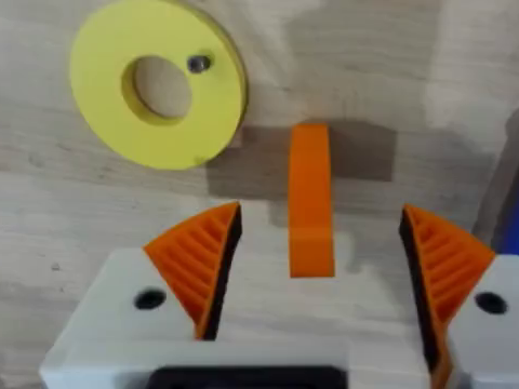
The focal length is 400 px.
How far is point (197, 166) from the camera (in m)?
0.244
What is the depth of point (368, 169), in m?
0.244
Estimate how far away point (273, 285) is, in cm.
28.9
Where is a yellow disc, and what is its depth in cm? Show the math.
Pixel: (137, 28)
Edge pixels: (71, 84), (244, 84)
Span in pixels = 244 - 71 = 173 px
Real span ≈ 9.1 cm
Depth = focal length * real span / span in pixels = 400 * 9.1 / 173 = 21.0 cm
